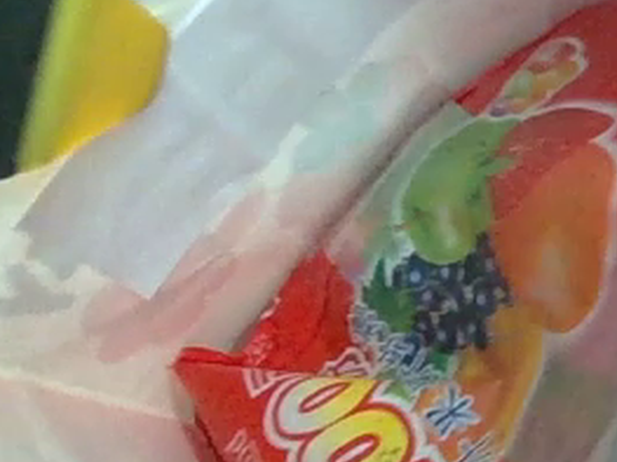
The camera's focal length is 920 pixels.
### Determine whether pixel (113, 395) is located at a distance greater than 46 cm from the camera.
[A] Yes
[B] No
B

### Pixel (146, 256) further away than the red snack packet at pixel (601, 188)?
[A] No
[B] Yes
B

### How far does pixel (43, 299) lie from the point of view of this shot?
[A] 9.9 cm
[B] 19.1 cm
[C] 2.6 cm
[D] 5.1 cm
B

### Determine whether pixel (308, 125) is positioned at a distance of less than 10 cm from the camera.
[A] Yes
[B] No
B

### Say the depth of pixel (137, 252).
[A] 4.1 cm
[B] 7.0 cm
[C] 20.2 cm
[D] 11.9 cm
C

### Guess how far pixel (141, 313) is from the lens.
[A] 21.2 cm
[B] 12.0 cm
A

